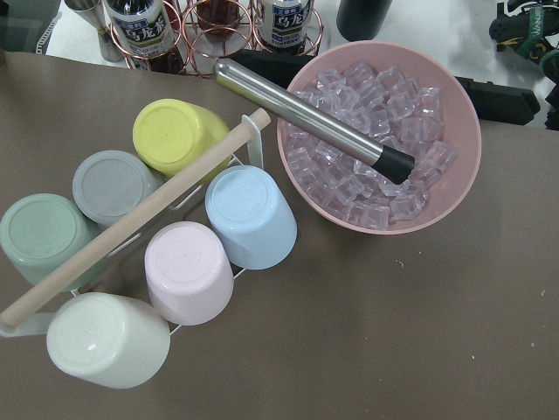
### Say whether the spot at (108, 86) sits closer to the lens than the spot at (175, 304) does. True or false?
false

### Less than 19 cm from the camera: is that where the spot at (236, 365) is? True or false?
false

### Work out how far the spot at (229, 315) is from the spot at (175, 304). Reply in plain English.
I get 14.5 cm.

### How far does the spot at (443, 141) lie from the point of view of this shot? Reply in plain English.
About 44.4 cm from the camera.

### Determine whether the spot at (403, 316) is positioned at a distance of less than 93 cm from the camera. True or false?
true

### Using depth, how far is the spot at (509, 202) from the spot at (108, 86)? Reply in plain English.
Straight line: 50.1 cm.

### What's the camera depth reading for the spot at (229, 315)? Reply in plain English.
Looks like 44.2 cm.

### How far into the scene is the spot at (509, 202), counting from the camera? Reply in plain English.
Depth: 48.3 cm.

